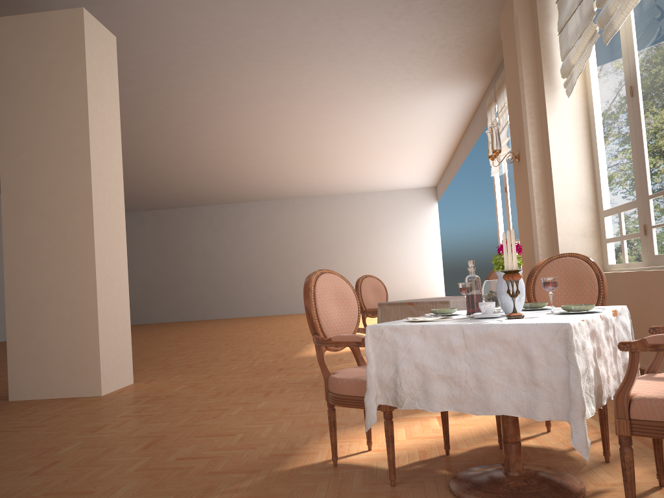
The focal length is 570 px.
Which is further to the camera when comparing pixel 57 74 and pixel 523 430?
pixel 57 74

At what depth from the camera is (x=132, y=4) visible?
20.2ft

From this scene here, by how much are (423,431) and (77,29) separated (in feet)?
15.7

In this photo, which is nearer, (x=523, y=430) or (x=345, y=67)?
(x=523, y=430)

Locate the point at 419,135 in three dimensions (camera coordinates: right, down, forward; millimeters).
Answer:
(1900, -2631, 12524)

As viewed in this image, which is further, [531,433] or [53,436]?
[53,436]

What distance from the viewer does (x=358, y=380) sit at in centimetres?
248

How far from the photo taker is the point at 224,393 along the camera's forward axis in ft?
16.1

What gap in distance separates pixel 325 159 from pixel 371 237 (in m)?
5.87

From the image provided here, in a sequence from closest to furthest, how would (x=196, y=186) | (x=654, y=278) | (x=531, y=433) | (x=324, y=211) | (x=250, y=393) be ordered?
1. (x=531, y=433)
2. (x=654, y=278)
3. (x=250, y=393)
4. (x=196, y=186)
5. (x=324, y=211)

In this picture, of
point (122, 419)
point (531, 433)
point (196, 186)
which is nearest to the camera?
point (531, 433)

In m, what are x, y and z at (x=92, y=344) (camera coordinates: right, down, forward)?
(-2.18, 0.81, 5.23)

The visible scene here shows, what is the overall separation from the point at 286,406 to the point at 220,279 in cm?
1636

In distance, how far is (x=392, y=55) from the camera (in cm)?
803

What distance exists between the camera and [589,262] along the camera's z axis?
296 centimetres

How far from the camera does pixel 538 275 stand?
310 cm

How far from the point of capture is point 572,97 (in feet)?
16.4

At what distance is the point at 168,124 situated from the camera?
10510 mm

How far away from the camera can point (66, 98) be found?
5.37m

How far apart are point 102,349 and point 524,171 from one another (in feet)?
13.8

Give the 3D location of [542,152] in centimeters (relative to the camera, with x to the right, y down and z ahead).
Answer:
(189, -93, 517)

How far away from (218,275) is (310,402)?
16344mm

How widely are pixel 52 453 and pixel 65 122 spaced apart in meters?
3.28
